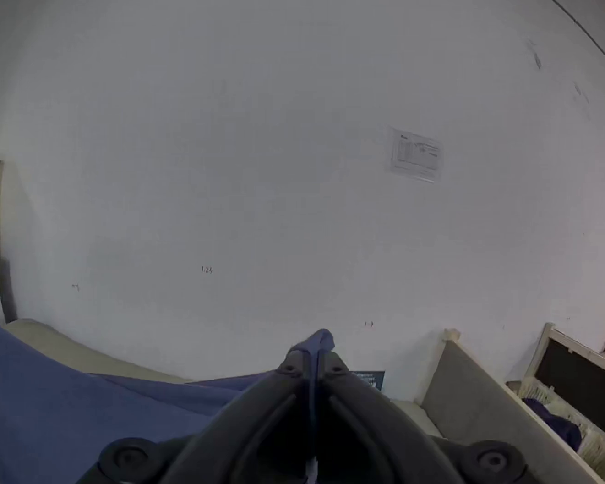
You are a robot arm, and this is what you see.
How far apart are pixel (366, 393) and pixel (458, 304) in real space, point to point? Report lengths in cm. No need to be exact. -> About 109 centimeters.
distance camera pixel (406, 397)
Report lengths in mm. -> About 982 millimeters.
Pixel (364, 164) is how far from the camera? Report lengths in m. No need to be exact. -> About 0.83 meters.
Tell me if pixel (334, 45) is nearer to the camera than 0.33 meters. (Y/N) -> N.
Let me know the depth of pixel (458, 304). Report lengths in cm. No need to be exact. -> About 94 centimeters.
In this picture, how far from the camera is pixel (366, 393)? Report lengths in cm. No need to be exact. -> About 7 centimeters.
